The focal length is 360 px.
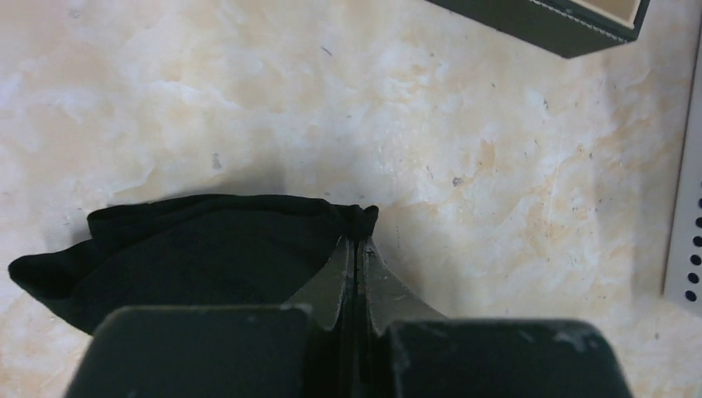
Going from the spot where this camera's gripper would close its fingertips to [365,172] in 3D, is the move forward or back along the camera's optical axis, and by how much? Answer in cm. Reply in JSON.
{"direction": "forward", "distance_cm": 7.9}

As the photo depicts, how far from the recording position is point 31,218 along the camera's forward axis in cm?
19.0

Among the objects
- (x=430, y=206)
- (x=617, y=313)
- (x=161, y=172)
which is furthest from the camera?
(x=617, y=313)

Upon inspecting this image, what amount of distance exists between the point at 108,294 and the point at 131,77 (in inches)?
4.64

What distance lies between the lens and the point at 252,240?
21.0 cm

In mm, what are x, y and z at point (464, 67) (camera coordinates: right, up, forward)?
(70, 85, 232)

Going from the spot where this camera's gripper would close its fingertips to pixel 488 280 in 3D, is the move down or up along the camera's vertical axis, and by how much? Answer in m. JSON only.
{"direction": "down", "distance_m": 0.041}

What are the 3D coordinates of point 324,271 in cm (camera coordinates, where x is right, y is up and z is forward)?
(-0.9, -2.1, 10.6)

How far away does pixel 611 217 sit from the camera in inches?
11.02

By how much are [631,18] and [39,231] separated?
34.8 cm

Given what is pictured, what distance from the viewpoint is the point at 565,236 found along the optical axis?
0.273m

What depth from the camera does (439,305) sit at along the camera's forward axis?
256 millimetres

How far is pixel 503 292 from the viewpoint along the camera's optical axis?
0.267 m

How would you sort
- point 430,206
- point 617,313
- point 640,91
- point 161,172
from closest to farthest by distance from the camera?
point 161,172, point 430,206, point 640,91, point 617,313

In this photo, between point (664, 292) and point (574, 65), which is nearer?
point (574, 65)

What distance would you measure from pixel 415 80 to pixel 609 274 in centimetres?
22.6

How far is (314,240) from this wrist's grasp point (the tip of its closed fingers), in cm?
7.4

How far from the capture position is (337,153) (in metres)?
0.222

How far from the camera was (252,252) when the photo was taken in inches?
8.32

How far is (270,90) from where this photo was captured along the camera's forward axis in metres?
0.207

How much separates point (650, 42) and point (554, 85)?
0.087 metres

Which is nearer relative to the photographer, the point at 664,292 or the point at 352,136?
the point at 352,136

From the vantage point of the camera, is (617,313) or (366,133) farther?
(617,313)

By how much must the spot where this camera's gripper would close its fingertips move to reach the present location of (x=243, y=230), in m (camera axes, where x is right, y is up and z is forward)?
(-0.066, 0.001, 0.059)

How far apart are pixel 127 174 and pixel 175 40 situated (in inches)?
3.08

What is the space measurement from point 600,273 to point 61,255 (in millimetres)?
370

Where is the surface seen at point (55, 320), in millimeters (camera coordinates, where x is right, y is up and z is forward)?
(-171, -69, 200)
